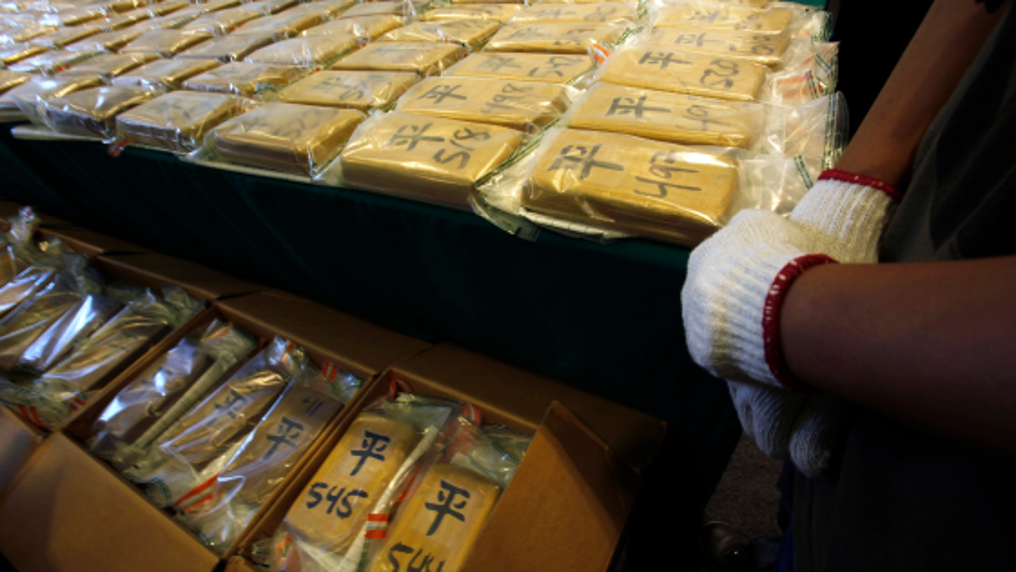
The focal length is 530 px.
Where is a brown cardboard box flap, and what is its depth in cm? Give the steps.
Position in the image: (536, 398)
Opposite edges: (405, 362), (659, 442)
Size in pixels = sqrt((659 - 405)^2 + (442 - 362)^2) = 266 px
Physical size: about 27.8 cm
Distance = focal length * physical size / size in pixels = 530 * 27.8 / 266 = 55.4 cm
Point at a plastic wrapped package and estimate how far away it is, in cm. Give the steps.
Position in the image: (267, 456)
Opposite edges: (202, 536), (347, 374)
Size in pixels = sqrt((347 - 202)^2 + (536 - 374)^2) = 217 px
Physical size: about 22.2 cm
Distance = focal length * physical size / size in pixels = 530 * 22.2 / 217 = 54.2 cm
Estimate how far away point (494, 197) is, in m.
0.473
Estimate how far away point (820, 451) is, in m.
0.326
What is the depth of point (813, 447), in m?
0.326
